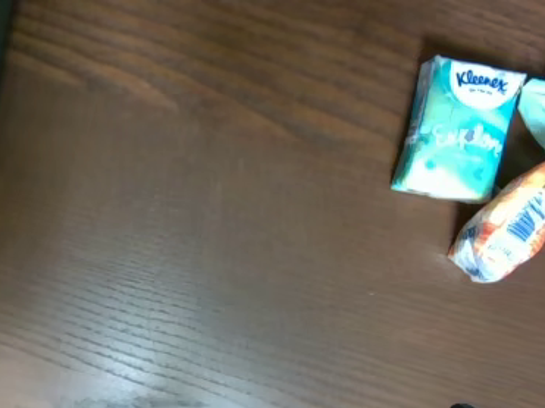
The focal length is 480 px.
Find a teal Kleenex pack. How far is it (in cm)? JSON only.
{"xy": [467, 90], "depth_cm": 25.6}
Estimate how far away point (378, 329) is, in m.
0.308
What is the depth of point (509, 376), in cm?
31.1
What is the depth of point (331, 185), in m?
0.295
